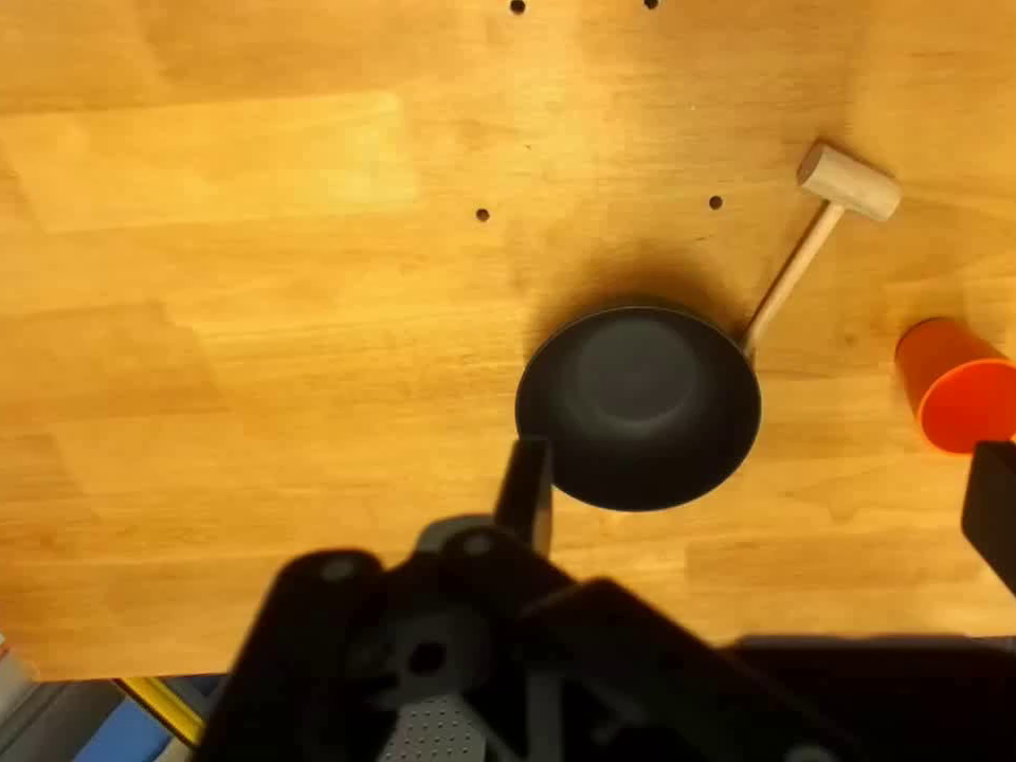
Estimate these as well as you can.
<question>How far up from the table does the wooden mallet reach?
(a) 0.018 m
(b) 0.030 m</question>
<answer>(b)</answer>
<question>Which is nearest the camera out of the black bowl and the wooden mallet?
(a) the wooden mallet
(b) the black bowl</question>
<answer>(a)</answer>
